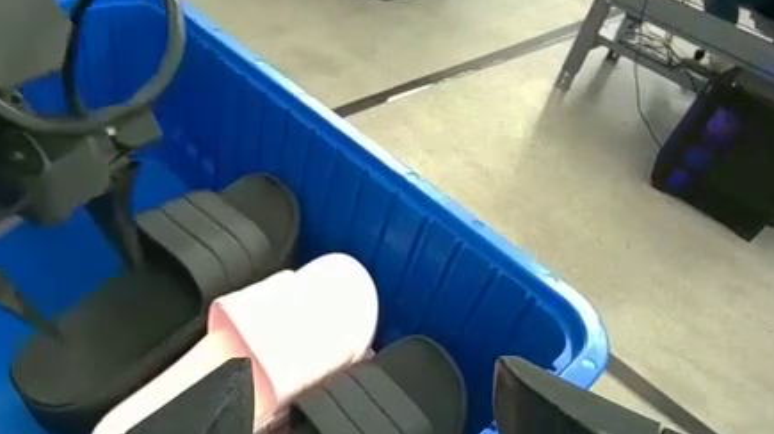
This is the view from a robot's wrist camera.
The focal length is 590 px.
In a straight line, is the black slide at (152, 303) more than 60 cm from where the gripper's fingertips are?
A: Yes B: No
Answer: B
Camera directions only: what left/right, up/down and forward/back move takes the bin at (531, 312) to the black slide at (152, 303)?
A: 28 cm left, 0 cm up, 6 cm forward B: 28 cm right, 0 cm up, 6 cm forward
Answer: A
